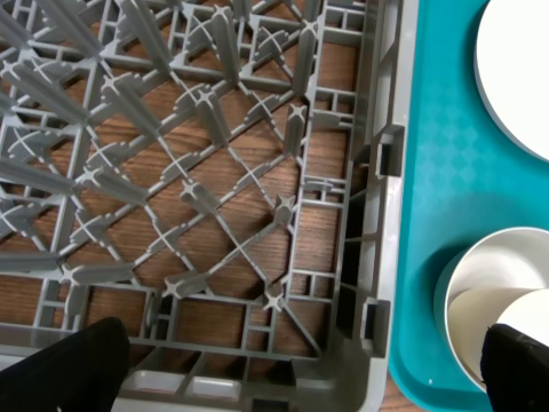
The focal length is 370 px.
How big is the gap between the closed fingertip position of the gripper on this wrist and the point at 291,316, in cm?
17.9

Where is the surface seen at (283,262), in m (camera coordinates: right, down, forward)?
(0.007, 0.043, 0.282)

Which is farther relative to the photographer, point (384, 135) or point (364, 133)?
point (364, 133)

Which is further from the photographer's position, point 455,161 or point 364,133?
point 455,161

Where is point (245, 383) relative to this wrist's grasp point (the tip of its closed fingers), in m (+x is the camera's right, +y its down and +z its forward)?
(-0.024, 0.071, 0.125)

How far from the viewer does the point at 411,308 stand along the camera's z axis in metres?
0.283

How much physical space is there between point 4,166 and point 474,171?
323mm

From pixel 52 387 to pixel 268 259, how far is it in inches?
8.44

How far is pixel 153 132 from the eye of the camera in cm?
27.7

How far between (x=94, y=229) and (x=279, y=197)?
133 millimetres

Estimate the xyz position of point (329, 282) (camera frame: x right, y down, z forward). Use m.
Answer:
(0.042, 0.057, 0.274)

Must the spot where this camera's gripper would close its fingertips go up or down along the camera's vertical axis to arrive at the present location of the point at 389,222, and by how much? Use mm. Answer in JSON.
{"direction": "up", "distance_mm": 25}

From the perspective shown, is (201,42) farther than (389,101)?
Yes

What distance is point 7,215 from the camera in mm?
267

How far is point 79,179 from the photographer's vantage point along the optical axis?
11.00 inches

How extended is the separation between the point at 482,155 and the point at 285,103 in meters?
0.171

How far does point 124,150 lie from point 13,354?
143 mm

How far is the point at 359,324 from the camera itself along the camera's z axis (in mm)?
209

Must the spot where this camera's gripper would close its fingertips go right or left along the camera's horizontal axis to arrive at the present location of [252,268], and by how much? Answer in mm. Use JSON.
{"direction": "left", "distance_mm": 24}

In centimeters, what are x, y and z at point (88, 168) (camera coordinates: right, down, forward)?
(-12.9, -2.6, 27.0)

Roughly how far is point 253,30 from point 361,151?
0.435 feet

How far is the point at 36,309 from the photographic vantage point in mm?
279

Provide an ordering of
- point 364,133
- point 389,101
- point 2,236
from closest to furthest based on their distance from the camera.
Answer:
point 389,101 < point 364,133 < point 2,236

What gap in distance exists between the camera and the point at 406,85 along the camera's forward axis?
0.662 feet

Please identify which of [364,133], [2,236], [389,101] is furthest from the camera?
[2,236]

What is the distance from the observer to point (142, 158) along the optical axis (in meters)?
0.294

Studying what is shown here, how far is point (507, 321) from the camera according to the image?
19.9 centimetres
